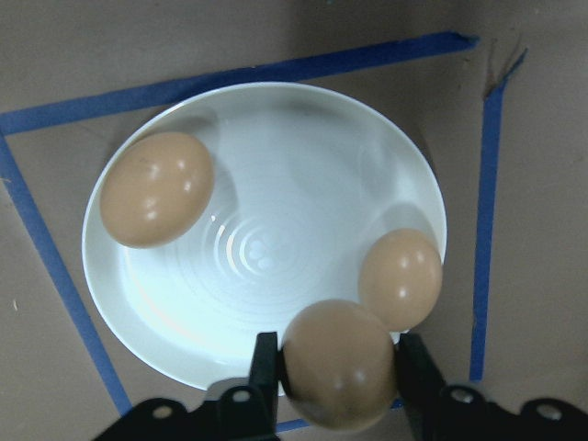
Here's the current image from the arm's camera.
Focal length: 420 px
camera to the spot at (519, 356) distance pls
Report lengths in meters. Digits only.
0.296
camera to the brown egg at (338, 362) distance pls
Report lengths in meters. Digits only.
0.126
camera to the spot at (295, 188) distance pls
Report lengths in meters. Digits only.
0.216
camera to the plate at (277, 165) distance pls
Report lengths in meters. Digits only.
0.209
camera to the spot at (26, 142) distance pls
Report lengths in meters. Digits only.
0.196
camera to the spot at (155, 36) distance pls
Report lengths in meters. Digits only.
0.182
